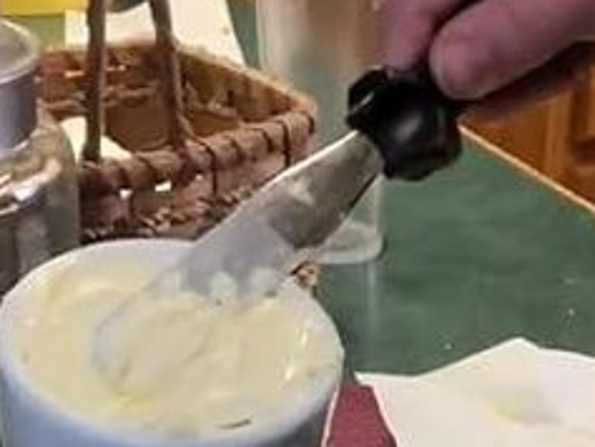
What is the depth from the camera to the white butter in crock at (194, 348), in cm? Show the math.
Edge pixels: (19, 331), (328, 372)
Physical span parallel to the image plane ≈ 8.7 cm
Span in the image = √((328 − 19)² + (372 − 331)²) = 312 px
Focal length ≈ 1870 px
Distance = focal length × physical span ÷ span in the image = 1870 × 8.7 ÷ 312 = 52.1 cm
